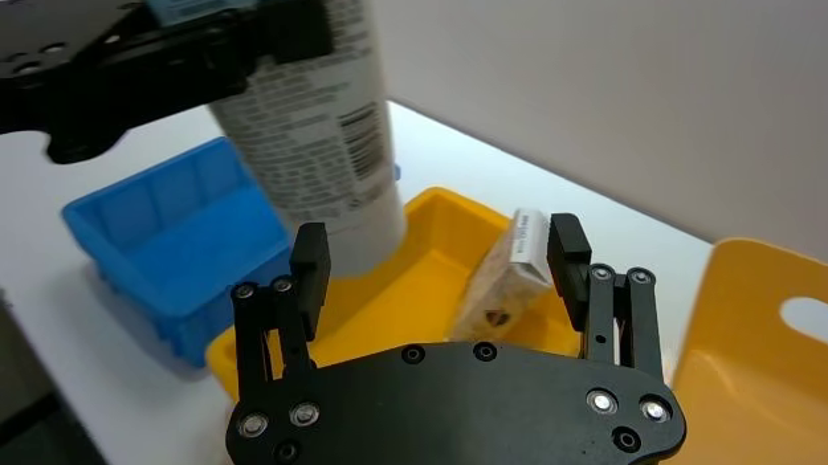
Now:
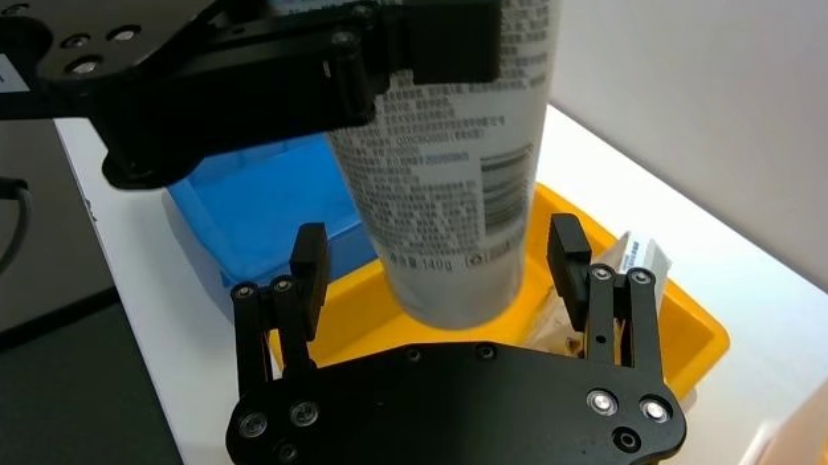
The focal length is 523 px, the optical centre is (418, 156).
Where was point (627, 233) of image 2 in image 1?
[517, 210]
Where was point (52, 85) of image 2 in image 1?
[7, 82]
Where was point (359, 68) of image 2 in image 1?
[232, 51]
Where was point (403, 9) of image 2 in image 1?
[256, 12]
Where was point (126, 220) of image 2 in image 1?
[48, 299]
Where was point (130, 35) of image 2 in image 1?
[57, 48]
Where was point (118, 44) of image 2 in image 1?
[50, 54]
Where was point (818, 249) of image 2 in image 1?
[684, 205]
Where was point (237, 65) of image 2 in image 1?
[144, 57]
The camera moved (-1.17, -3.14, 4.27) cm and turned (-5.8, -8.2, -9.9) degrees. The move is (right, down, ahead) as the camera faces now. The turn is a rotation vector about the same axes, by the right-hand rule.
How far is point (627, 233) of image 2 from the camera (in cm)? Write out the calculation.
Match in image 1: (517, 210)
Lens distortion: small
Without the rotation = (517, 210) rotated by (5.8, 8.2, 9.9) degrees = (589, 181)
Shift in y = 181 - 233 = -52 px
Pixels from centre = 181 - 156 = 25 px
Depth = (focal length * move down - pixels from centre * move ahead) / shift = (523 * (-3.14) - 25 * 4.27) / (-52) = (-1642.22 - 106.75) / (-52) = -1748.97 / (-52) = 33.6 cm
